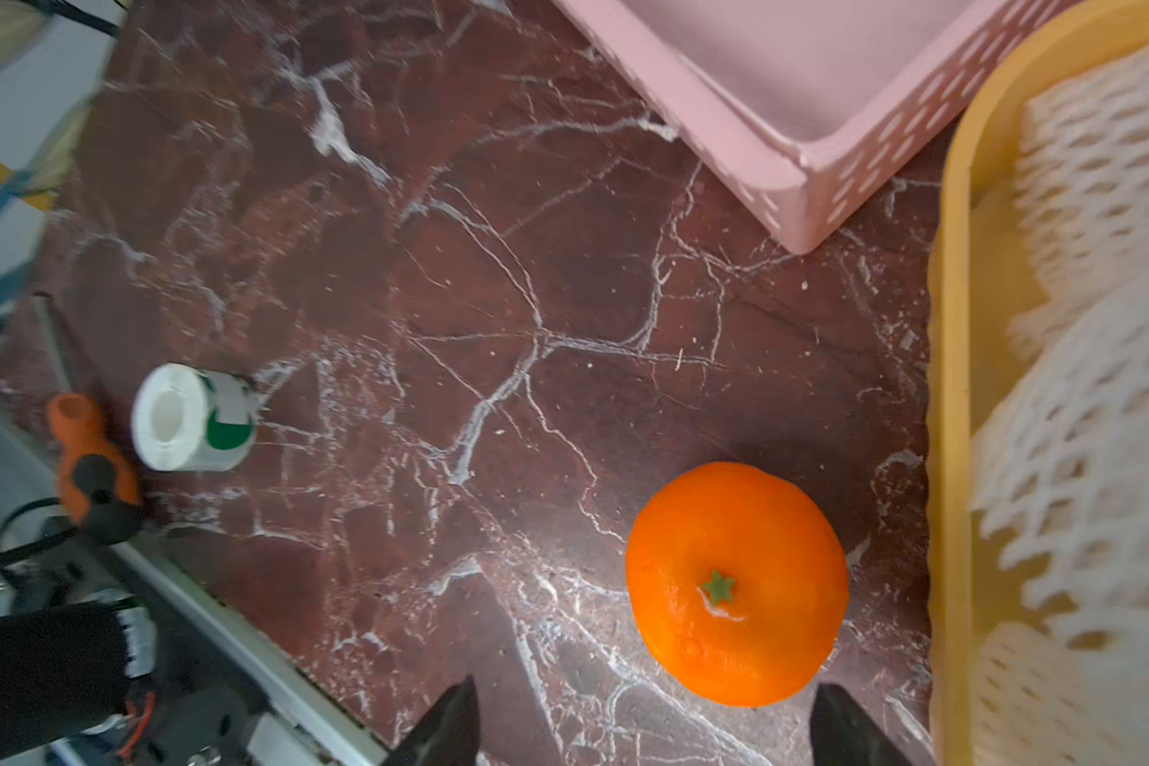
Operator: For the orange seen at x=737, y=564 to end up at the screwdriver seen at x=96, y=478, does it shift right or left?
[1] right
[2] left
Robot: 2
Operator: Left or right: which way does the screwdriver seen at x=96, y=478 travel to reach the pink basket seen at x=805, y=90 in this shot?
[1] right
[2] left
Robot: 1
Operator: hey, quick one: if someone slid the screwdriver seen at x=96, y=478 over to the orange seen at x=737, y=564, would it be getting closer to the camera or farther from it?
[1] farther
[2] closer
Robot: 2
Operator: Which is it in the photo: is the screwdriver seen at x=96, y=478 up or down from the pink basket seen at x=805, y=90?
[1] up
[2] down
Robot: 2
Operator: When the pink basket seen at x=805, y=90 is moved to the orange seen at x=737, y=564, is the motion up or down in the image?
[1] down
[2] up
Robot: 1
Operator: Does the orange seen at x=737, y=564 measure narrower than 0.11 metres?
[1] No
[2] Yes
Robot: 2
